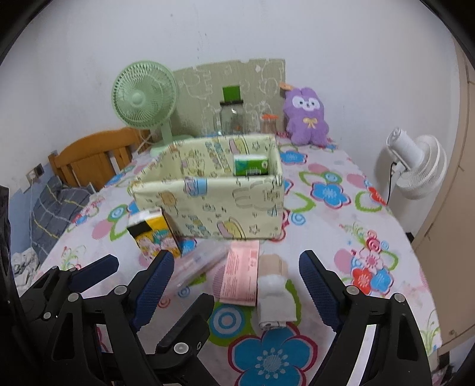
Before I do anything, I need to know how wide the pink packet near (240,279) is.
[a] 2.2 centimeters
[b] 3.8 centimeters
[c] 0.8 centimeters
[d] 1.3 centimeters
b
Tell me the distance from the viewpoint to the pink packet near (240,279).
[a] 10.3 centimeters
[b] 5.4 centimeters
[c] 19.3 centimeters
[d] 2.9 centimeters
c
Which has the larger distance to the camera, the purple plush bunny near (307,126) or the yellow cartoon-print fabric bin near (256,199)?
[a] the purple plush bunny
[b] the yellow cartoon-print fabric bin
a
